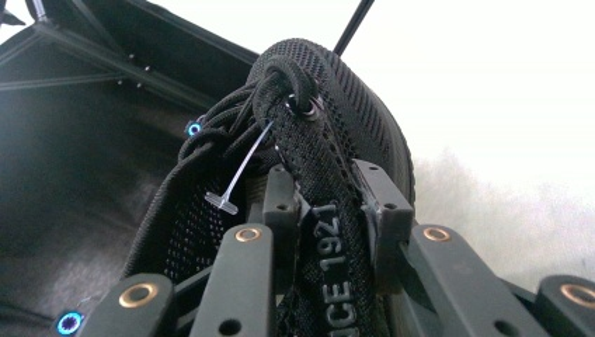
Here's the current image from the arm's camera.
Prompt: From the camera, how far is the spot at 435,239? No need to be exact. Answer in a sentence.
Response: The distance from the camera to the spot at 435,239 is 7 centimeters.

Prompt: whats closer to the camera the spot at 176,23 or the spot at 16,219
Answer in a sentence.
Response: Between the spot at 176,23 and the spot at 16,219, the lens is nearest to the spot at 16,219.

Prompt: Which one is farther, camera-wise: the spot at 187,291 or the spot at 72,148? Answer in a sentence.
Response: Measured from the camera, the farther of the spot at 187,291 and the spot at 72,148 is the spot at 72,148.

Prompt: What is the depth separation between the spot at 532,65 and the spot at 146,45, the farther of the two? No need to be exact. Answer in a sentence.
Response: The camera's distance to the spot at 146,45 is greater than its distance to the spot at 532,65 by 97 centimeters.

Prompt: Distance, the spot at 16,219 to the spot at 435,239? No need to be exact. Reply in plain English.
Response: Straight-line distance, the spot at 16,219 to the spot at 435,239: 142 centimeters.

